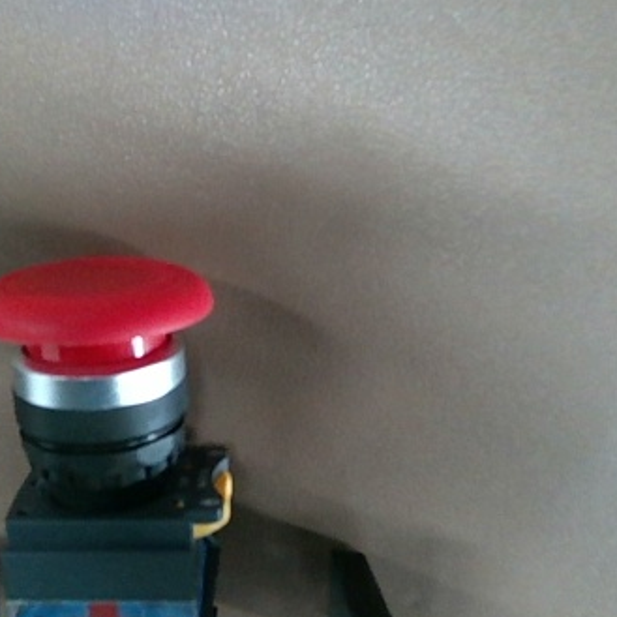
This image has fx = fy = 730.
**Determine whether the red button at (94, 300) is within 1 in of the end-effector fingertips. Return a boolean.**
false

